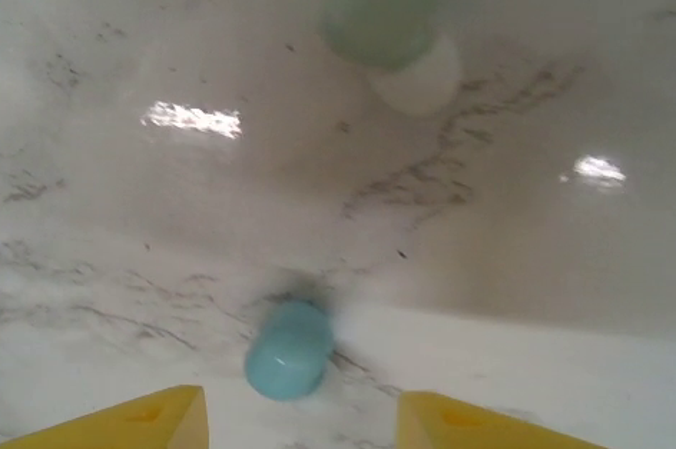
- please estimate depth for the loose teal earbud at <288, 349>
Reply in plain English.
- 10.5 centimetres.
